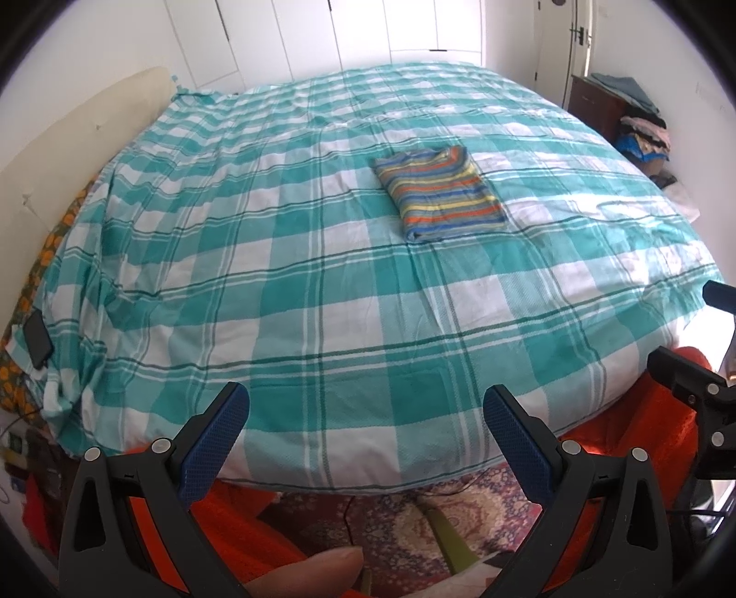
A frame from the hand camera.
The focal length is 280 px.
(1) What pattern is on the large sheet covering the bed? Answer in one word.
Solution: Plaid
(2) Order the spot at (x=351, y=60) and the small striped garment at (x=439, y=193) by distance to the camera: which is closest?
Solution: small striped garment at (x=439, y=193)
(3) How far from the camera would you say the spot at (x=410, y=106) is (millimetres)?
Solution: 777
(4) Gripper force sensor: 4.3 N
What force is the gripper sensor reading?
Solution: The gripper force sensor reads 4.3 N.
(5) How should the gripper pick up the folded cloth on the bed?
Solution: Pinch the folded layers together gently and lift slowly so the cloth doesn't unfold or drag the sheet along.
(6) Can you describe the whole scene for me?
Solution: This is a bedroom seen from above a bed, with dark gripper fingers in the foreground and a piece of cloth lying on the bedding. White cupboards stand along the far wall, and a pile of clothes or fabric sits to the right. A patterned rug and some bright orange-red fabric show near the bottom.
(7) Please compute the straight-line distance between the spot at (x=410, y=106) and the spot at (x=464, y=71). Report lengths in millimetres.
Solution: 735
